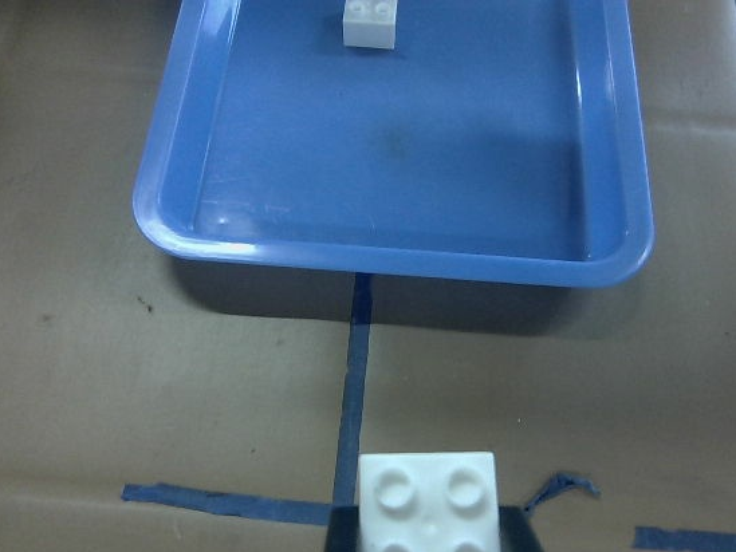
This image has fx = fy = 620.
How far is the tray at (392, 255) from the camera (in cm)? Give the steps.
Real span: about 26.2 cm
Edge pixels: (146, 143), (642, 143)
Span in pixels = 642 - 146 = 496 px
Distance from the camera = focal length * real span / span in pixels = 620 * 26.2 / 496 = 32.8 cm
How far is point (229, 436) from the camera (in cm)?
29.7
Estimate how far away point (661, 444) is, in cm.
30.2
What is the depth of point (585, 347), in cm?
32.0
